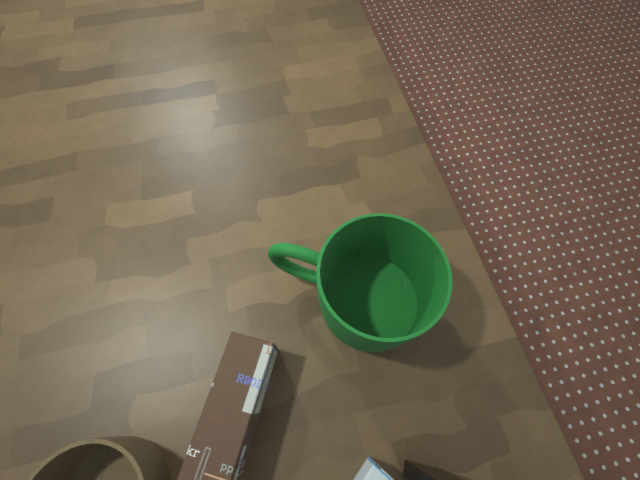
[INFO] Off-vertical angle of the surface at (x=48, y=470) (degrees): 1°
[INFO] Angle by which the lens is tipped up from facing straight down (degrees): 25°
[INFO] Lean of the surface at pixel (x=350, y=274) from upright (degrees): 90°
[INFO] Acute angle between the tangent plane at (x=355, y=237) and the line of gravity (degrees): 2°
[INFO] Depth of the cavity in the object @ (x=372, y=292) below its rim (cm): 6.7 centimeters
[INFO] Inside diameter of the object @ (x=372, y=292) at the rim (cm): 8.3 centimeters
